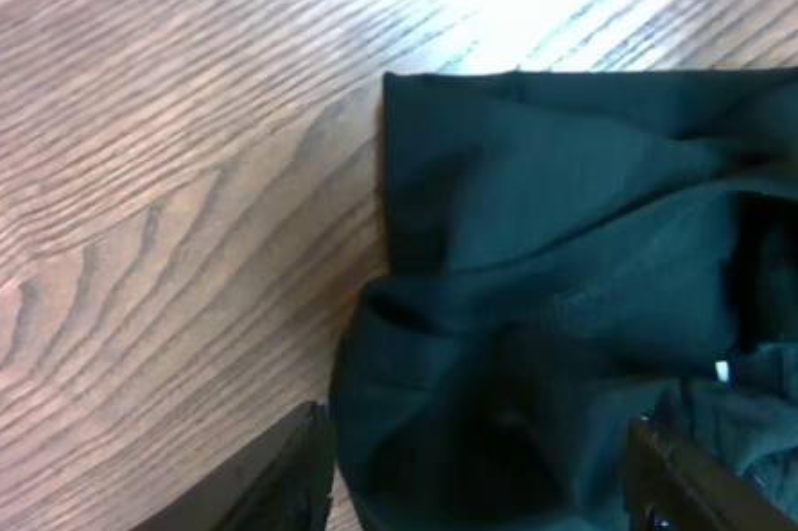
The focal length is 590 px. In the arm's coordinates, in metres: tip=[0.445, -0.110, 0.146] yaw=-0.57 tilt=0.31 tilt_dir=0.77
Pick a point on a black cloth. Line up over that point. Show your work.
Black cloth: at (635, 241)
Going straight down, the gripper lands at: (459, 288)
Error right in the image ≈ 0.059 m
Error up in the image ≈ 0.014 m
Image right, in the arm's axes = (cos(yaw), sin(yaw)) = (cos(-0.57), sin(-0.57)) = (0.842, -0.540)
Image up, in the arm's axes = (-sin(yaw), cos(yaw)) = (0.540, 0.842)
Move = error right × image right + error up × image up = 0.059 × (0.842, -0.540) + 0.014 × (0.540, 0.842) = (0.057, -0.020) m
New position = tip + move = (0.445, -0.110) + (0.057, -0.020) = (0.502, -0.130) m
Length of the move = √(0.057² + (-0.020)²) = 0.060 m
Lined up already (within 0.02 m)? 0.060 ≥ 0.02, so no
